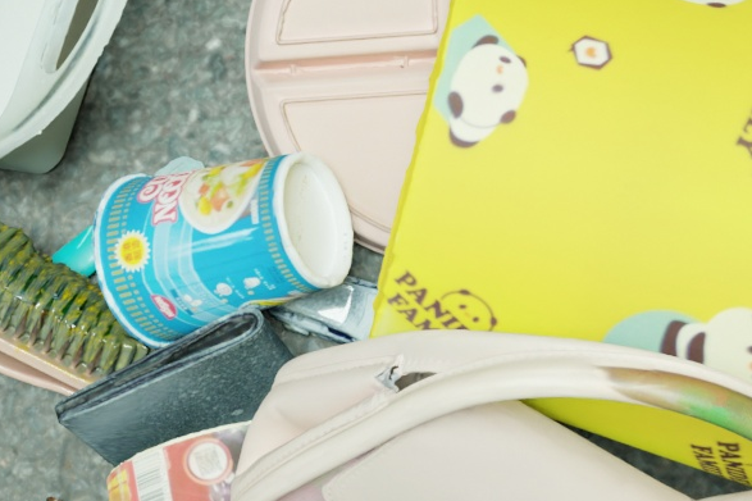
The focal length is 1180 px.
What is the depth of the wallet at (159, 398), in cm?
62.4
